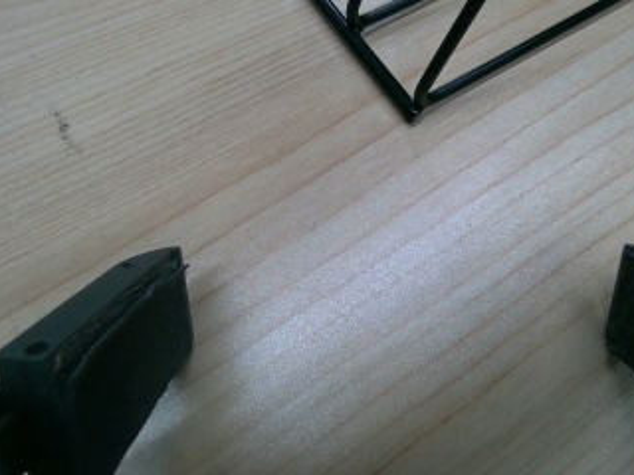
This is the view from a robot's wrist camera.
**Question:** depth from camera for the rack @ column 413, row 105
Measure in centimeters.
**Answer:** 11.3 centimeters

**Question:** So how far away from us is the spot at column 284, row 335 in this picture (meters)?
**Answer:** 0.099 meters

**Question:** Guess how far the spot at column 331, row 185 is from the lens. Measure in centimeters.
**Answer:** 11.1 centimeters

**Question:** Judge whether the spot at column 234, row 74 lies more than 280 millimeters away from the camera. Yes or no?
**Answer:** No

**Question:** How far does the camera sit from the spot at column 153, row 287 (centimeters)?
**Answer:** 7.5 centimeters

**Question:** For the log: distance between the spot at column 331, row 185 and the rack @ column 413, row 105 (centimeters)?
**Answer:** 3.1 centimeters

